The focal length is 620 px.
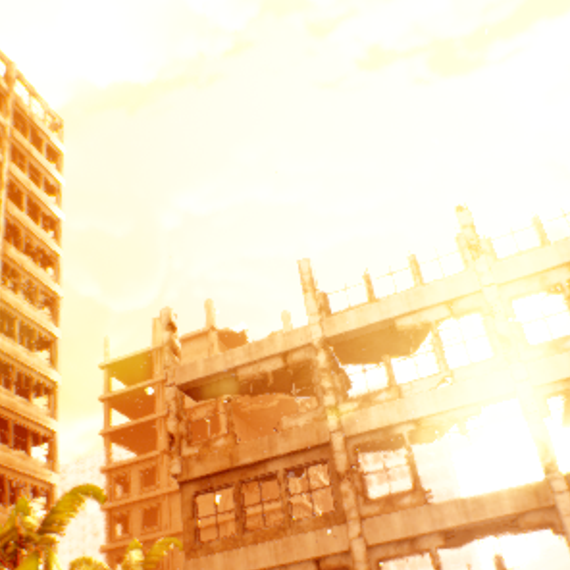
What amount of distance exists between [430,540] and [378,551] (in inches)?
52.4

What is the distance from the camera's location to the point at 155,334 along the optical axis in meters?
51.2

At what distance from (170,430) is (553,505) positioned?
1093 centimetres

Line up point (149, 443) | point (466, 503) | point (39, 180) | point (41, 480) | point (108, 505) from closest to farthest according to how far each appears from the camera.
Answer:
point (466, 503) → point (41, 480) → point (39, 180) → point (108, 505) → point (149, 443)

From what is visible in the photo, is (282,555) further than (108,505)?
No

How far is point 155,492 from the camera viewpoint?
43.1 metres

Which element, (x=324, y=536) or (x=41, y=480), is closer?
(x=324, y=536)

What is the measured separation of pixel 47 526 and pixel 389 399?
30.5 feet

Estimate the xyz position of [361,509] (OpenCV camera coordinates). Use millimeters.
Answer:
(1977, 5905, 15218)

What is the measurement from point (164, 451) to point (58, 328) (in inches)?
554

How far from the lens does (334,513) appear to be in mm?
15438

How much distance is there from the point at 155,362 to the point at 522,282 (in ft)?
123

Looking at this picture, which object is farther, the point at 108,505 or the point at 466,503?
the point at 108,505

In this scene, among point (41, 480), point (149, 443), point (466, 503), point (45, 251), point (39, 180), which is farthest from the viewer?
point (149, 443)

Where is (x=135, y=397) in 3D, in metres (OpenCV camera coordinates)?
(-12.34, 9.63, 50.00)

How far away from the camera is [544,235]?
1769cm

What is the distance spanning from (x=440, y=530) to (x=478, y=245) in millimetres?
8295

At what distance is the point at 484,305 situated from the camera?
56.3 feet

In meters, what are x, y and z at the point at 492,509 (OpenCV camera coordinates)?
(4.98, 5.45, 14.03)

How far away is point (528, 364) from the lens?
51.5 ft

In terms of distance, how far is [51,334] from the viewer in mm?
35659

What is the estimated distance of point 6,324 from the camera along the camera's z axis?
3248cm

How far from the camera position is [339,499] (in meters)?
15.6
